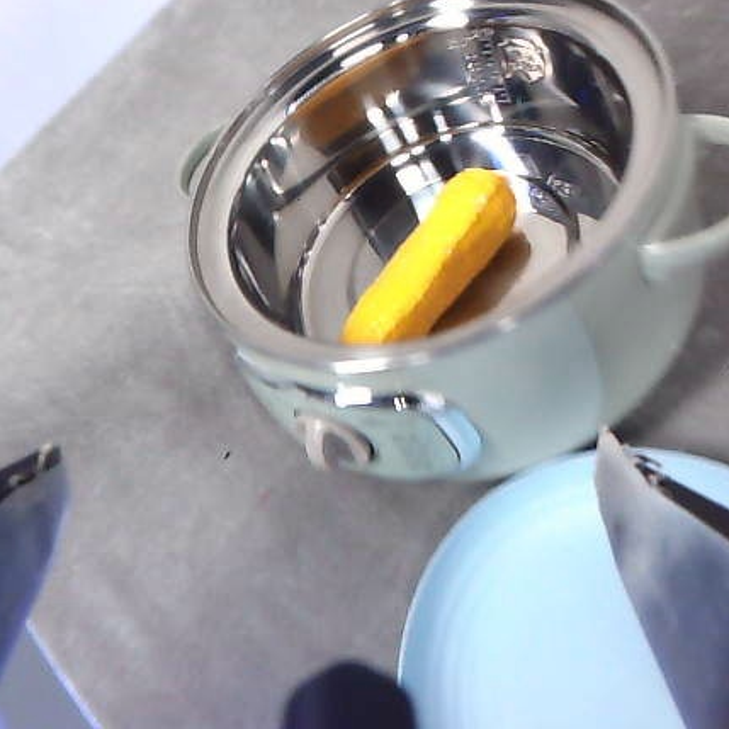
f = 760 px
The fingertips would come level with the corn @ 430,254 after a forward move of 26.1 centimeters.
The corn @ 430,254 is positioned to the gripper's right.
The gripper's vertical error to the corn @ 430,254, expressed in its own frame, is 3.8 centimeters down.
